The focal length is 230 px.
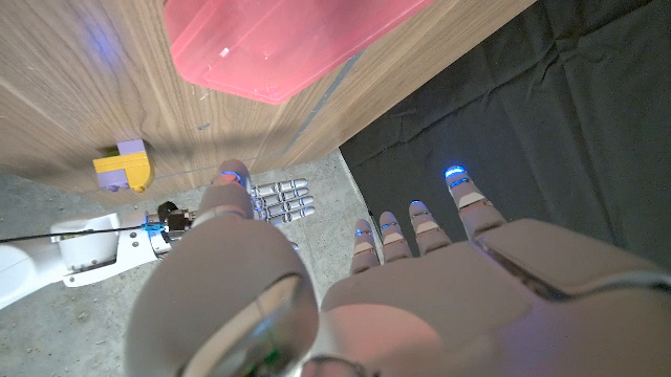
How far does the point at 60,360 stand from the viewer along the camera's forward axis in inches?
25.77

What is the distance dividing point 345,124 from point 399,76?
8.75 inches

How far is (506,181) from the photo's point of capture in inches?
22.24

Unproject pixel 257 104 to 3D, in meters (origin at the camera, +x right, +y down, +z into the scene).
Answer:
(-0.130, -0.144, 0.380)

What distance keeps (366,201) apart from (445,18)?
808 millimetres

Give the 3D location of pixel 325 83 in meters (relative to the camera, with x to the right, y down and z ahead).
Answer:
(-0.019, -0.180, 0.388)

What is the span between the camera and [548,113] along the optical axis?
0.456m

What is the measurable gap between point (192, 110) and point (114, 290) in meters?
0.721

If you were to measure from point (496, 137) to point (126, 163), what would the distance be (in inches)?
28.70

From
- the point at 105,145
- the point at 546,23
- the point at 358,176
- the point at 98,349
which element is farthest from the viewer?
the point at 358,176

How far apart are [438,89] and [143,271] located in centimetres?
102.5

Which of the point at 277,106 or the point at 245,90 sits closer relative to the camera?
the point at 245,90

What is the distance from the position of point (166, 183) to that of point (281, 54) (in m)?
0.570

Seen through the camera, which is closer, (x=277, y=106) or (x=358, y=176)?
(x=277, y=106)

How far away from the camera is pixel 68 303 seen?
0.681 m

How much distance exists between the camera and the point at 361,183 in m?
1.072

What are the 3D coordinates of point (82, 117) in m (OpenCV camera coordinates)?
(-0.302, -0.090, 0.276)

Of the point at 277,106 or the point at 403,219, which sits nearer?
the point at 277,106

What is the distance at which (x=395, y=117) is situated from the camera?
0.758 m

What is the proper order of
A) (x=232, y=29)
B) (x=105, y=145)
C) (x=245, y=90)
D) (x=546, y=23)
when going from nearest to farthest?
(x=232, y=29) < (x=245, y=90) < (x=105, y=145) < (x=546, y=23)

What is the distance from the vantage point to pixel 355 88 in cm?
45.0

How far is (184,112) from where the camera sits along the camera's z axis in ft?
1.100

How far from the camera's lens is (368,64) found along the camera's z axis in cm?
37.5
